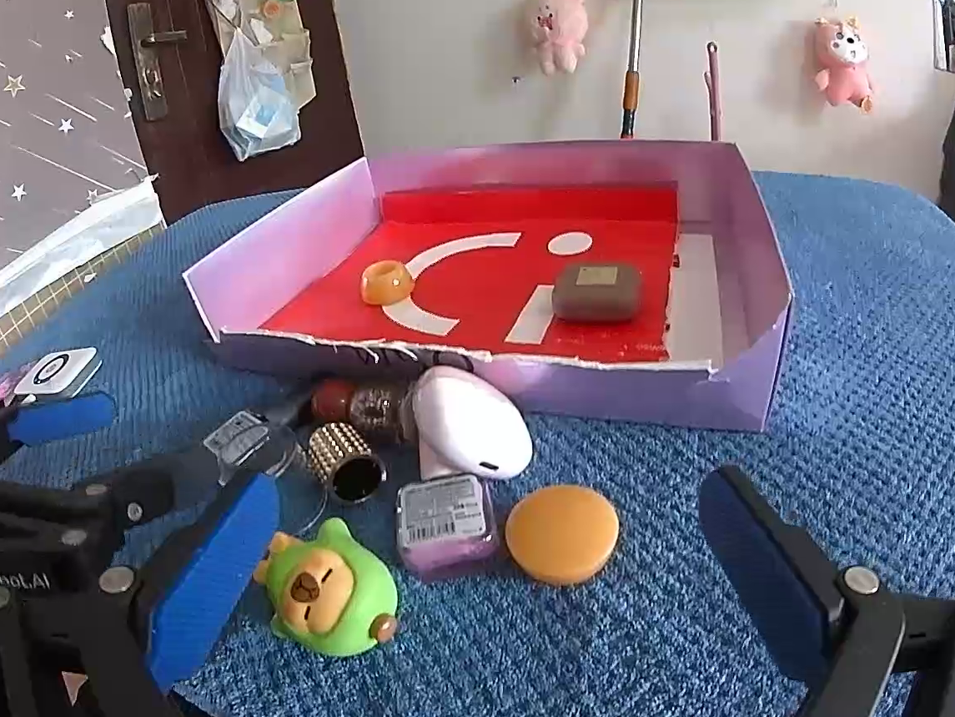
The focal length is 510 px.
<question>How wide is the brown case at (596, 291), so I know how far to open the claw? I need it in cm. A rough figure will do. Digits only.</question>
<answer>5</answer>
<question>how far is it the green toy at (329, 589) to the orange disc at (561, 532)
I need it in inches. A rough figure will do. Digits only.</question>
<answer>3</answer>
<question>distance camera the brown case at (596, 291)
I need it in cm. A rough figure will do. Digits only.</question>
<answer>27</answer>
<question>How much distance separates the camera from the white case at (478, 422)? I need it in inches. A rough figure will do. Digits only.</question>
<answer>7</answer>
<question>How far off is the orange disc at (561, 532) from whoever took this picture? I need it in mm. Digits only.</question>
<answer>158</answer>
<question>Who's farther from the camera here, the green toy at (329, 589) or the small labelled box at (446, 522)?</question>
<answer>small labelled box</answer>
